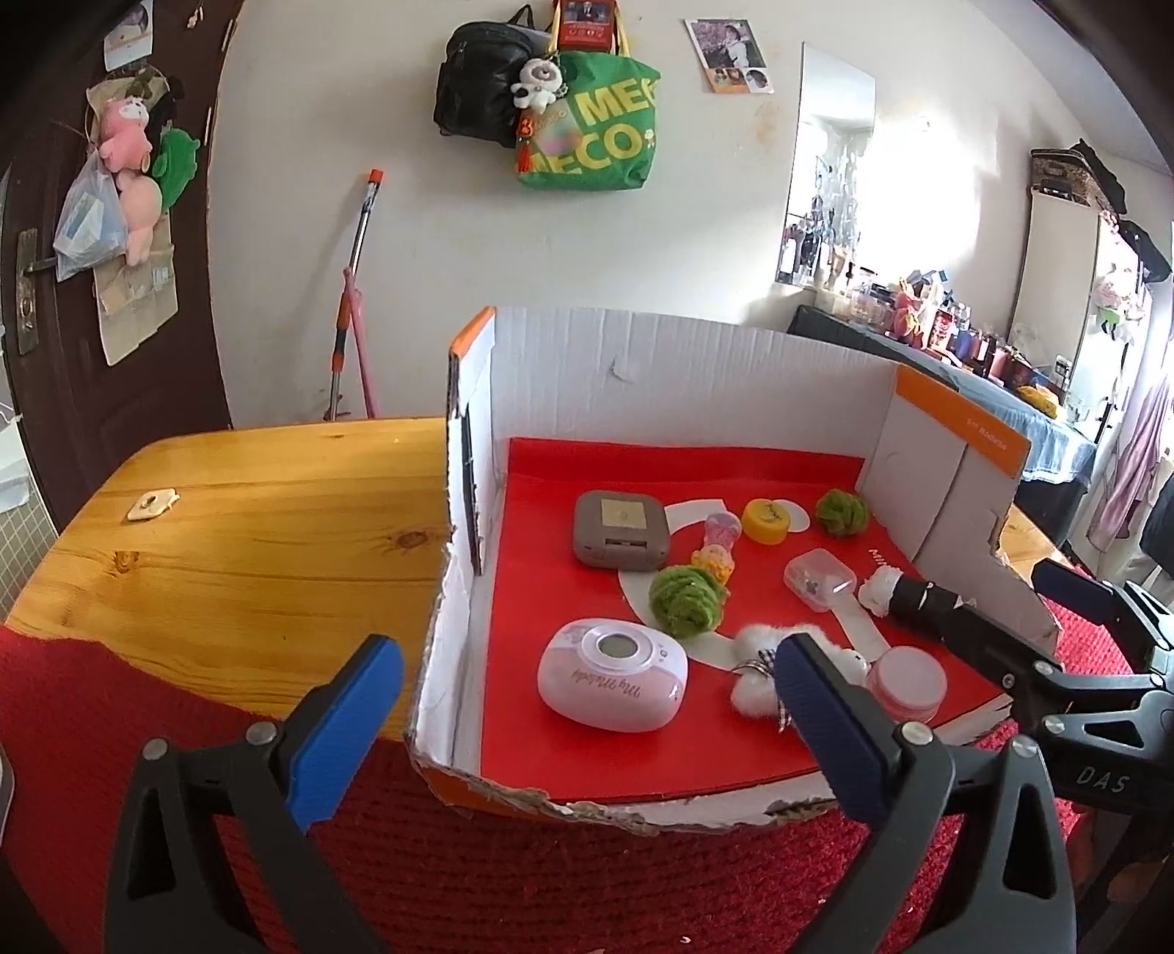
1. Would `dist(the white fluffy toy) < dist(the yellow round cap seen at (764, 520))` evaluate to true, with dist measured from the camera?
yes
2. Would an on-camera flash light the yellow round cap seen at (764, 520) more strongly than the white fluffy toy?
no
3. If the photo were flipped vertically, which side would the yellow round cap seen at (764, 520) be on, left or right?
right
